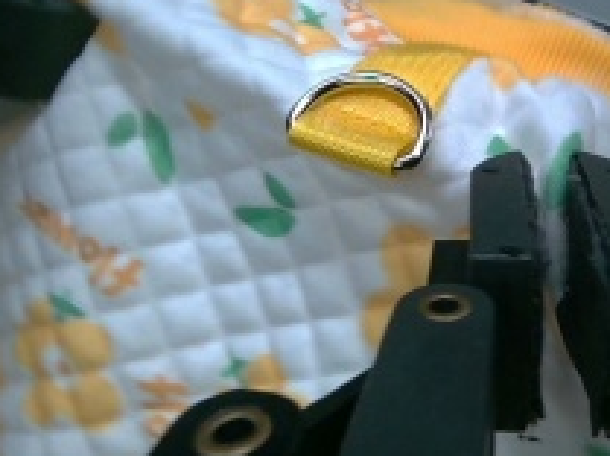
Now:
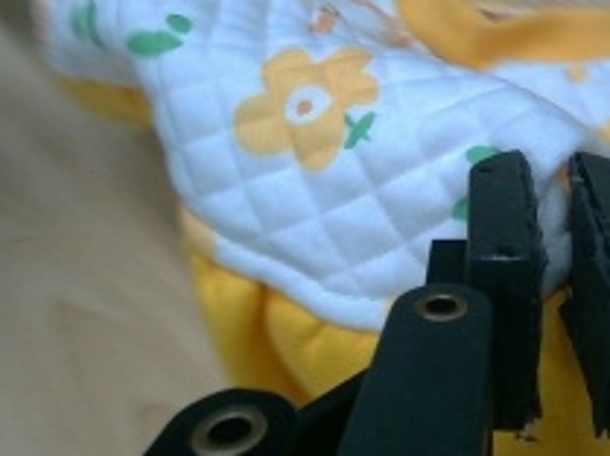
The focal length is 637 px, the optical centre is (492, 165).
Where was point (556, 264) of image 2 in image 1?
moved
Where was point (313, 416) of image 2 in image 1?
on the gripper
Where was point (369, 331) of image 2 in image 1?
out of view
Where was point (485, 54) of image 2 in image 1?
hidden
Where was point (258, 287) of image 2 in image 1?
out of view
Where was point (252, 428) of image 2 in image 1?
on the gripper
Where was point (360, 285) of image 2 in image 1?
out of view
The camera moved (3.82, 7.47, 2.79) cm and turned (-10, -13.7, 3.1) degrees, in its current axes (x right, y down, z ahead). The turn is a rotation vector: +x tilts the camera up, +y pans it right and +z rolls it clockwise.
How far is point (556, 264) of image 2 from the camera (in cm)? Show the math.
In image 1: it moved, so can't triangulate
Depth by eye: about 9.9 cm
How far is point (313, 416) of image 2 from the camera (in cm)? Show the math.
In image 1: it moves with the camera, so can't triangulate
Depth by eye: about 6.3 cm
